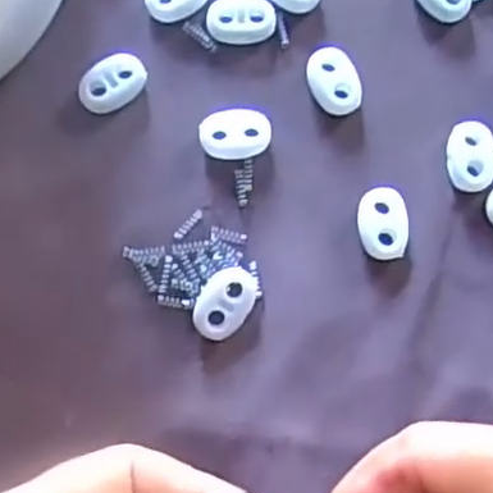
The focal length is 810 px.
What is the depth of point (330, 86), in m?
0.263
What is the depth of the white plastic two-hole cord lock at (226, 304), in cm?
24.8
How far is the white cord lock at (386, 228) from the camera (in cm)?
25.6
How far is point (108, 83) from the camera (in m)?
0.258
